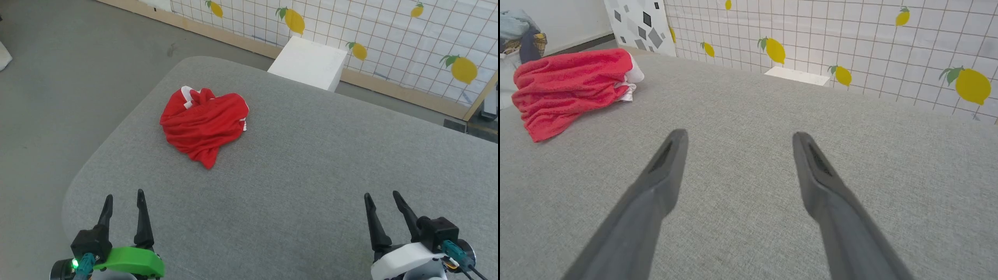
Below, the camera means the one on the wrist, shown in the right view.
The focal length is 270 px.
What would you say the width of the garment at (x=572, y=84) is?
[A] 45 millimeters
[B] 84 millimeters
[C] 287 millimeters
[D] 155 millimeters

B

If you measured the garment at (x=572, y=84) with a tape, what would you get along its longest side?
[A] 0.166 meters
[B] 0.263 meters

A

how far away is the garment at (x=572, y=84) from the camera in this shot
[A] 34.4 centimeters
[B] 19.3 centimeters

A

